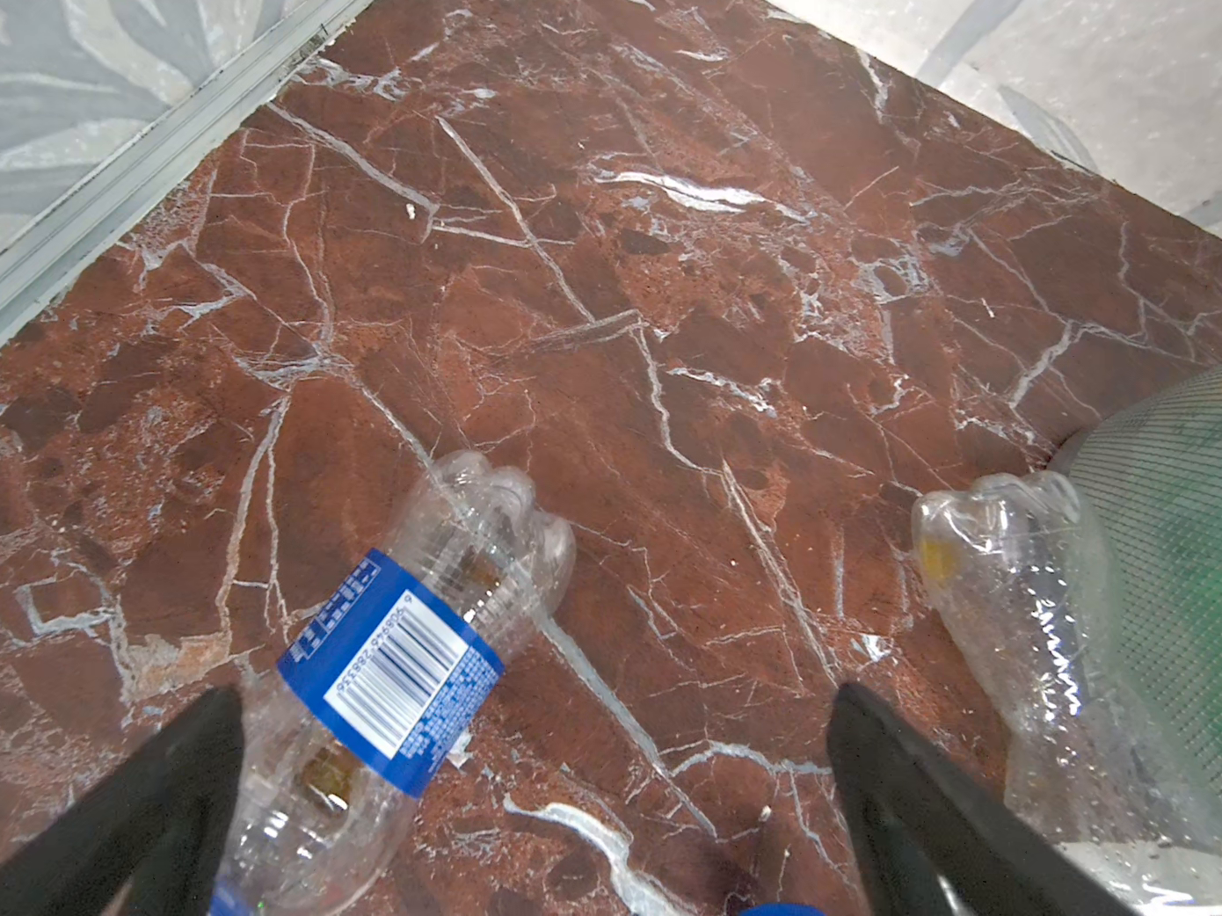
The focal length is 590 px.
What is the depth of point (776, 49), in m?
0.397
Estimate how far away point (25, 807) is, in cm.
18.6
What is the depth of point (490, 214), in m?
0.305
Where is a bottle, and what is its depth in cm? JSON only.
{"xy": [357, 716], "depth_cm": 15.9}
